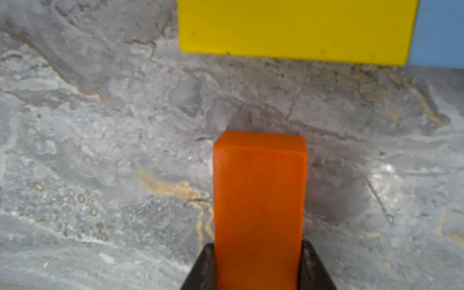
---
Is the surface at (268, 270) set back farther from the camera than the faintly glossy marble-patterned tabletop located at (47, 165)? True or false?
False
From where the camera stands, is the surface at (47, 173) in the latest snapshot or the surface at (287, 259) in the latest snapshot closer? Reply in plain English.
The surface at (287, 259) in the latest snapshot, by the look of it.
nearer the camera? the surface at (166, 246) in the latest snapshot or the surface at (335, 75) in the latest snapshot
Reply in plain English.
Pretty sure it's the surface at (335, 75) in the latest snapshot.
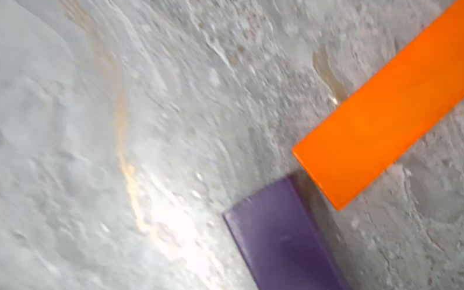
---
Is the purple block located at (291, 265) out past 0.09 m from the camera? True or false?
True
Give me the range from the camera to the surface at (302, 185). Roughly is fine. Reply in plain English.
0.16 m from the camera.
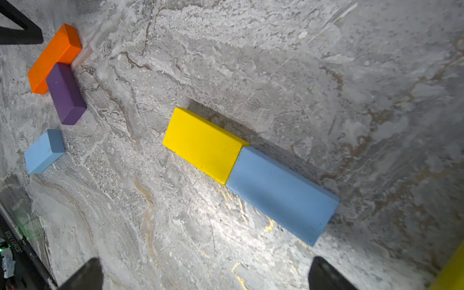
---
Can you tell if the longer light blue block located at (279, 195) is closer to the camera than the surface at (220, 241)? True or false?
True
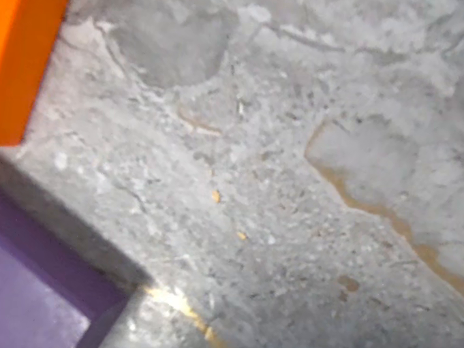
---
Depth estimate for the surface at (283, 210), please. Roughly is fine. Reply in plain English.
The camera is 0.10 m from the surface at (283, 210).
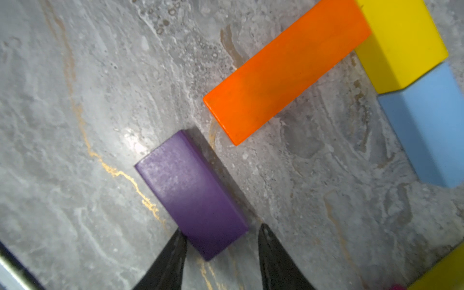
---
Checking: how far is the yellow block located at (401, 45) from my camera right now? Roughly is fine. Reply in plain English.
Roughly 0.08 m.
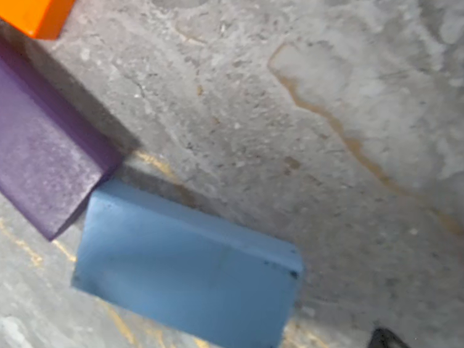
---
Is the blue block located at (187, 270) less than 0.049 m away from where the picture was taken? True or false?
False
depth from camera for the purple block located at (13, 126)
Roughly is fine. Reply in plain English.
Depth: 0.11 m.
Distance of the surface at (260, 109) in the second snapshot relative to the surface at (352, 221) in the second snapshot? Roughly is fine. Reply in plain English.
I get 0.06 m.
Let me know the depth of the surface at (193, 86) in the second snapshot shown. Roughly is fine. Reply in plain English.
Around 0.17 m.
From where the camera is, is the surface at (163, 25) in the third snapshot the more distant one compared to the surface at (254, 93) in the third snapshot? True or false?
True
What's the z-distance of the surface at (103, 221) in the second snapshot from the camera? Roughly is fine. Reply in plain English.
I'd say 0.18 m.
